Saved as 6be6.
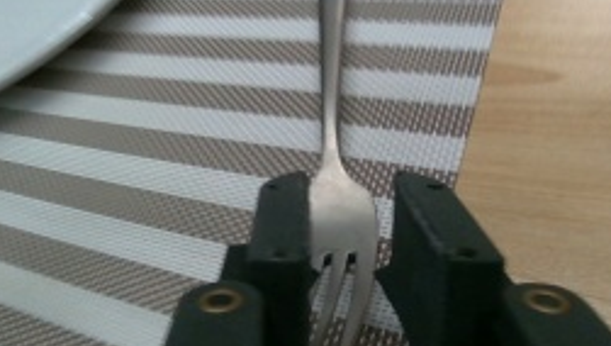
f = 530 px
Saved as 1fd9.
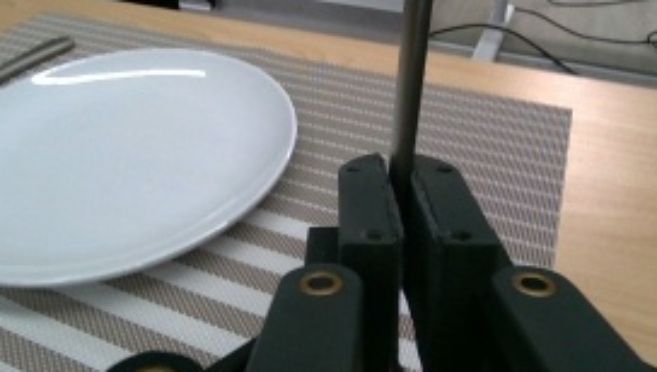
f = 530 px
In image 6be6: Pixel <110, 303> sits 5.6 in from the camera.
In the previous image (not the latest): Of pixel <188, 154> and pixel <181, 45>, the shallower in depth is pixel <188, 154>.
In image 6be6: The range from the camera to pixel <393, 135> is 5.9 in.
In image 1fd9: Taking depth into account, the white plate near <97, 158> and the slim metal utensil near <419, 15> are 10.2 in apart.
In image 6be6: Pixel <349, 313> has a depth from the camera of 4.2 in.
